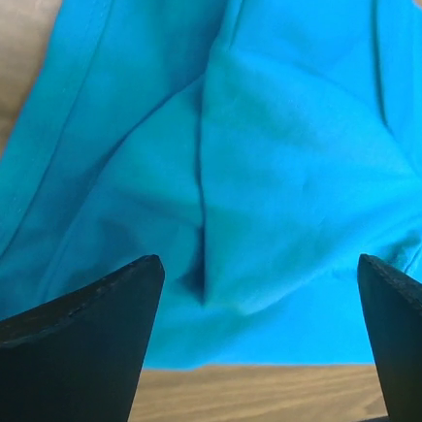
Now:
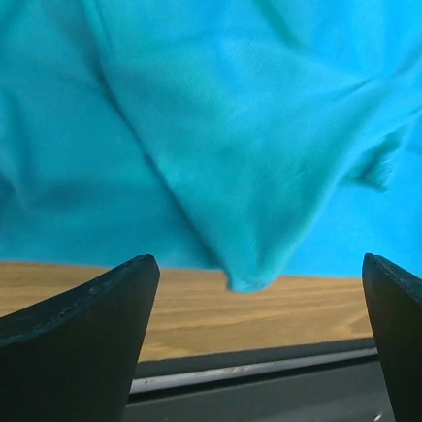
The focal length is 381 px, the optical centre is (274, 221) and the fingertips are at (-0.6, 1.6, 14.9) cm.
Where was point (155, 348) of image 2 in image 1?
out of view
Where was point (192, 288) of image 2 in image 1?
[228, 385]
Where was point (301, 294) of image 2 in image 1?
[325, 382]
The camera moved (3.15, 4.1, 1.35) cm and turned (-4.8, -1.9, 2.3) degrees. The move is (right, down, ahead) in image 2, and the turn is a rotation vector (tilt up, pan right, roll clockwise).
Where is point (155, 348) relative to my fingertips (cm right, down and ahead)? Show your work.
Same point in image 1: out of view, so can't triangulate
Depth ≈ 22.9 cm
Right of the camera = (x - centre x) × depth / focal length = (155 - 274) × 22.9 / 381 = -7.2 cm
Down from the camera = (y - centre y) × depth / focal length = (348 - 221) × 22.9 / 381 = 7.6 cm
Offset = (right, down, depth) - fingertips = (-7.2, 7.6, 22.9) - (-0.6, 1.6, 14.9) = (-6.6, 6.0, 8.0) cm
Between the fingers? no
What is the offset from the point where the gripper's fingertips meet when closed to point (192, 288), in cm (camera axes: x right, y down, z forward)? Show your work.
Same point in image 1: (228, 385)
Lens distortion: small
With the camera's turn undone = (228, 385) rotated by (4.8, 1.9, -2.3) degrees = (248, 349)
Shift in y = 349 - 288 = 61 px
Pixels from centre = 349 - 221 = 128 px
Depth = (focal length × move down - pixels from centre × move ahead) / shift = (381 × 4.1 - 128 × 1.35) / 61 = (1562.1 - 172.8) / 61 = 1389.3 / 61 = 22.8 cm
Right of the camera = (x - centre x) × depth / focal length = (192 - 274) × 22.8 / 381 = -4.9 cm
Down from the camera = (y - centre y) × depth / focal length = (288 - 221) × 22.8 / 381 = 4.0 cm
Offset = (right, down, depth) - fingertips = (-4.9, 4.0, 22.8) - (-0.6, 1.6, 14.9) = (-4.3, 2.4, 7.9) cm
Between the fingers? no
